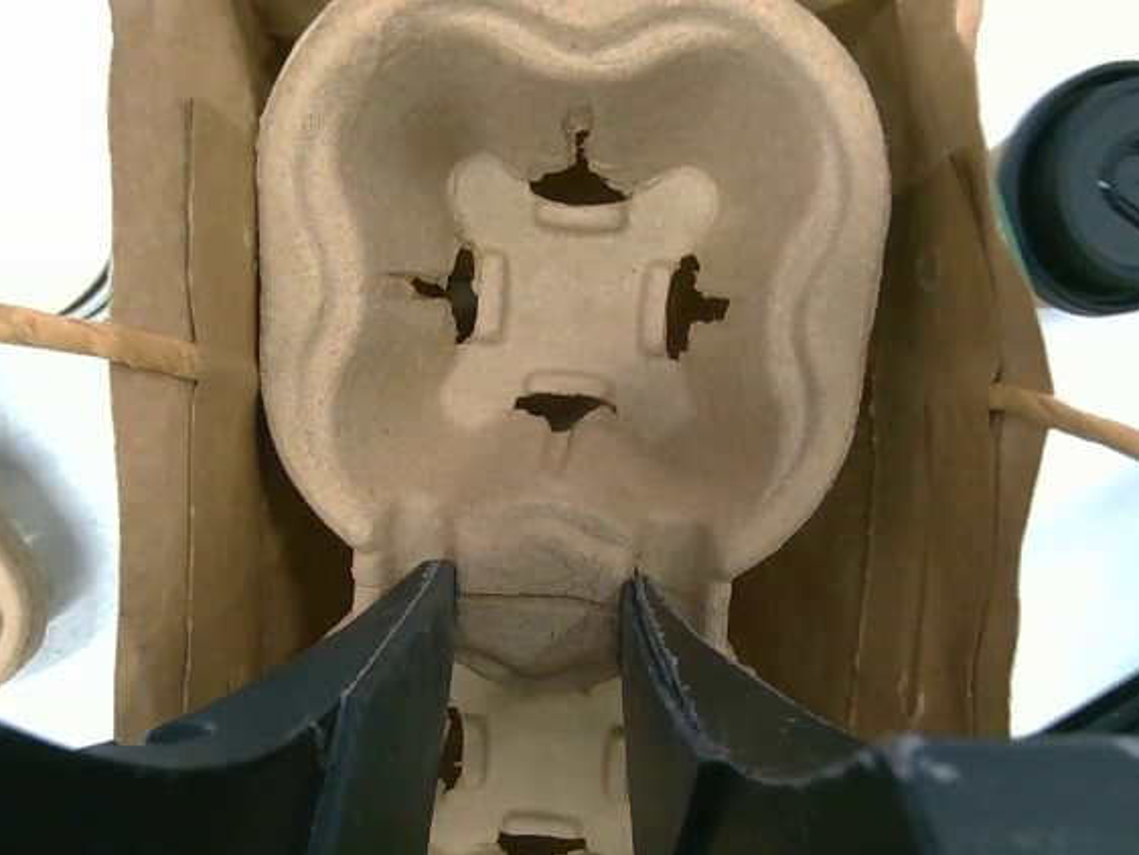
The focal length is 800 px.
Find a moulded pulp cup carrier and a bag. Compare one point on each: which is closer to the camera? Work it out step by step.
Moulded pulp cup carrier: at (568, 284), depth ≈ 16.5 cm
Bag: at (163, 406), depth ≈ 12.6 cm
Depths: 12.6 < 16.5
Closer: bag
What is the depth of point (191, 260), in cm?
12.9
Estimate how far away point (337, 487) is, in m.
0.146
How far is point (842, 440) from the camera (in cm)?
14.2
